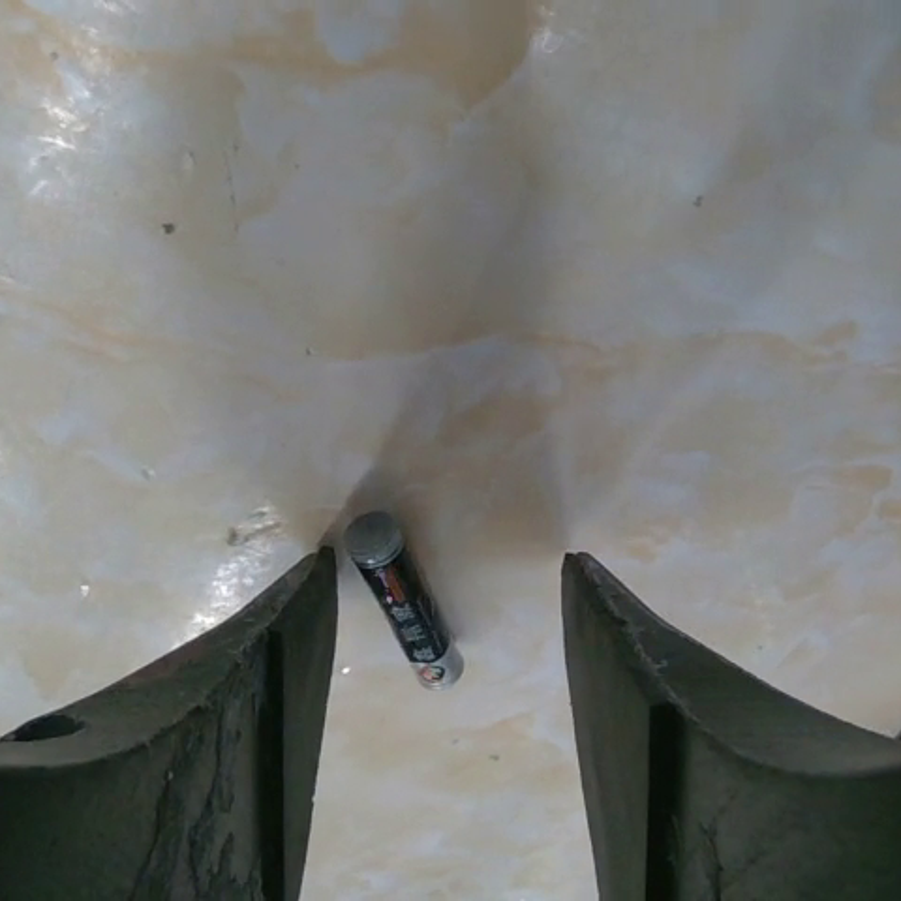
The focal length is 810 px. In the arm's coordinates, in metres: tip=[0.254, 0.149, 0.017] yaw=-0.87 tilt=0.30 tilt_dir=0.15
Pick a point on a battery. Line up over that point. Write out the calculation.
Battery: pixel (378, 552)
Spot straight below the gripper: (444, 551)
Gap right in the picture ≈ -0.013 m
Gap up in the picture ≈ 0.005 m
Picture right, in the arm's axes = (cos(yaw), sin(yaw)) = (cos(-0.87), sin(-0.87)) = (0.645, -0.764)
Picture up, in the arm's axes = (-sin(yaw), cos(yaw)) = (0.764, 0.645)
Move = gap right × picture right + gap up × picture up = -0.013 × (0.645, -0.764) + 0.005 × (0.764, 0.645) = (-0.005, 0.013) m
Target = tip + move = (0.254, 0.149) + (-0.005, 0.013) = (0.249, 0.162) m
Length of the move = √((-0.005)² + 0.013²) = 0.014 m
Lined up already (within 0.02 m)? 0.014 < 0.02, so yes
